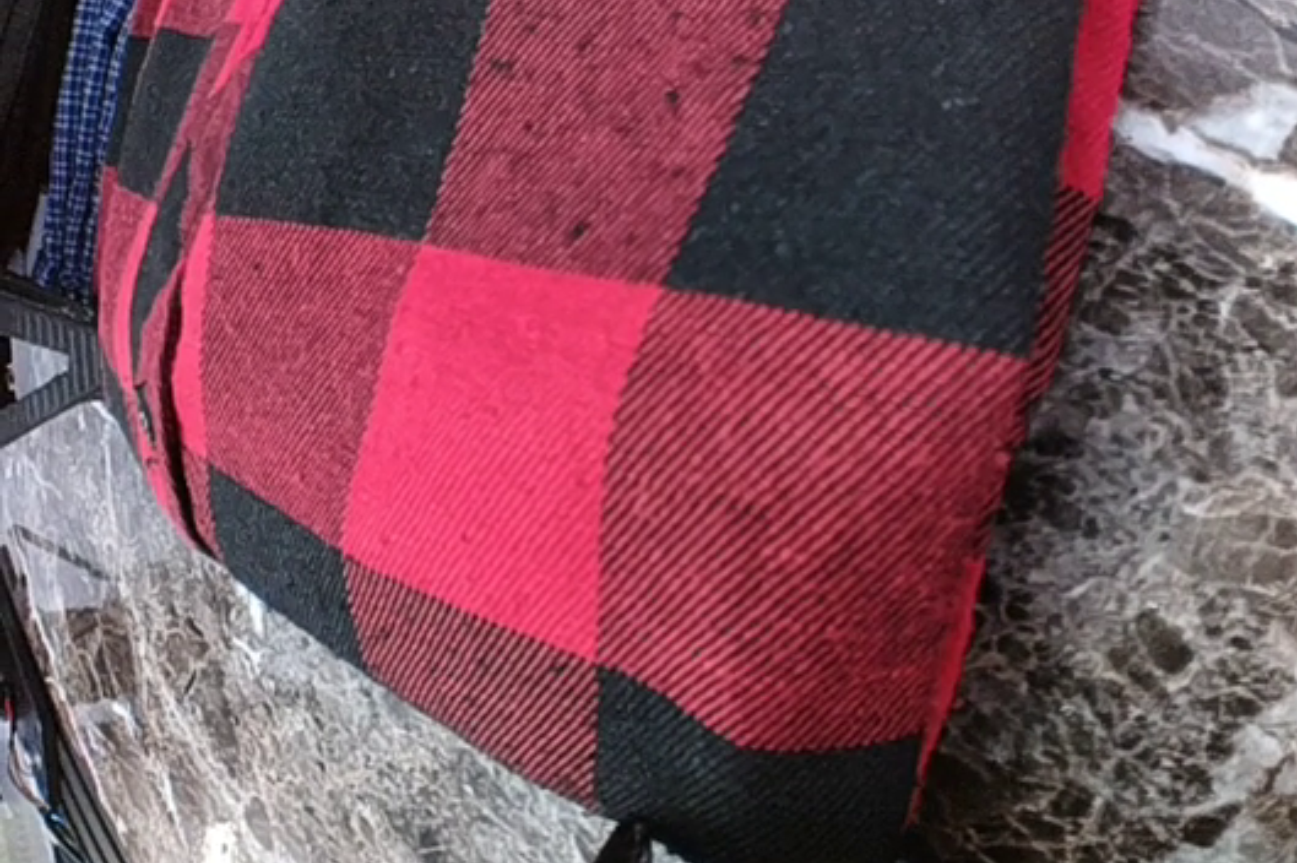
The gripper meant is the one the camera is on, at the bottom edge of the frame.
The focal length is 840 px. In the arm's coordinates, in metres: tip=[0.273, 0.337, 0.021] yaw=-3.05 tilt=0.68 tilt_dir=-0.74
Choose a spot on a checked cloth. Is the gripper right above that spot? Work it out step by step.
Checked cloth: at (597, 216)
Going straight down, the gripper lands at: (765, 854)
Offset right in the picture ≈ -0.006 m
Offset up in the picture ≈ 0.072 m
Picture right, in the arm's axes = (cos(yaw), sin(yaw)) = (cos(-3.05), sin(-3.05)) = (-0.996, -0.091)
Picture up, in the arm's axes = (-sin(yaw), cos(yaw)) = (0.091, -0.996)
Move = offset right × picture right + offset up × picture up = -0.006 × (-0.996, -0.091) + 0.072 × (0.091, -0.996) = (0.013, -0.071) m
New position = tip + move = (0.273, 0.337) + (0.013, -0.071) = (0.286, 0.266) m
Distance to move = √(0.013² + (-0.071)²) = 0.072 m
Lined up (within 0.02 m)? 0.072 ≥ 0.02, so no
